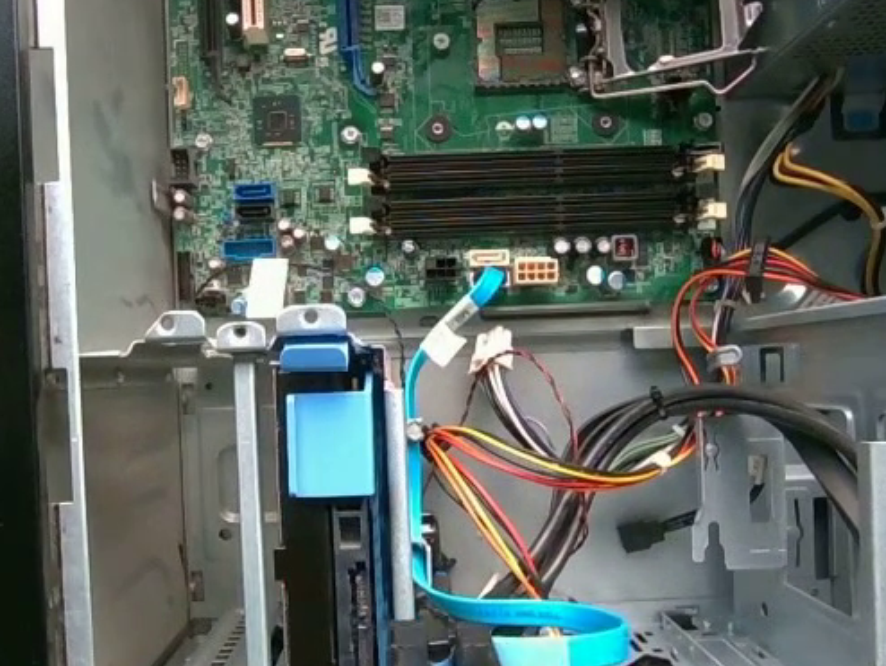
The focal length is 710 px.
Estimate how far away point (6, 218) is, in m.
0.160
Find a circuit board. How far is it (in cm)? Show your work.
Pixel: (429, 52)
Endpoints: (173, 126), (712, 126)
Size in the image = 712 - 173 = 539 px
Physical size ≈ 23.9 cm
Depth = focal length × physical size / size in the image = 710 × 23.9 / 539 = 31.5 cm
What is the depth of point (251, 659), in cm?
18.1
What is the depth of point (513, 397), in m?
0.301
